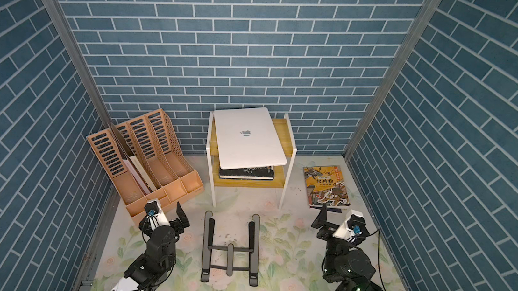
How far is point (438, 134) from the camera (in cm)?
73.3
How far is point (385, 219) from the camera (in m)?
0.99
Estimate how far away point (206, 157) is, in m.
0.79
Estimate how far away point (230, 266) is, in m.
0.84
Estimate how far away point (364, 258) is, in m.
0.54
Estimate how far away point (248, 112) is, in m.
0.90
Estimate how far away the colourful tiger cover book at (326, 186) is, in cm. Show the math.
Edge pixels: (307, 187), (346, 184)
Physical size ≈ 17.5 cm
Size in pixels = sqrt((346 - 307)^2 + (187 - 184)^2) = 39 px
Focal length ≈ 230 px
Distance from the camera = focal length * physical size / size in pixels = 230 * 17.5 / 39 = 103.2 cm
